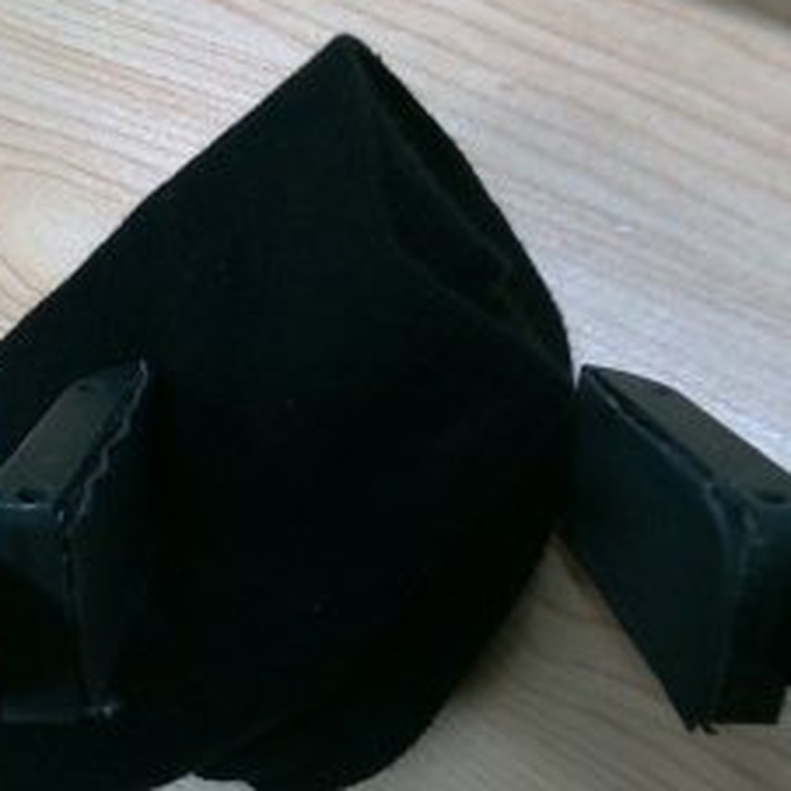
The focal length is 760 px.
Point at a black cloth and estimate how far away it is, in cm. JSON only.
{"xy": [397, 530], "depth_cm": 8.4}
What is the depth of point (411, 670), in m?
0.090
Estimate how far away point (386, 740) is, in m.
0.091
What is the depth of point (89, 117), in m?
0.157
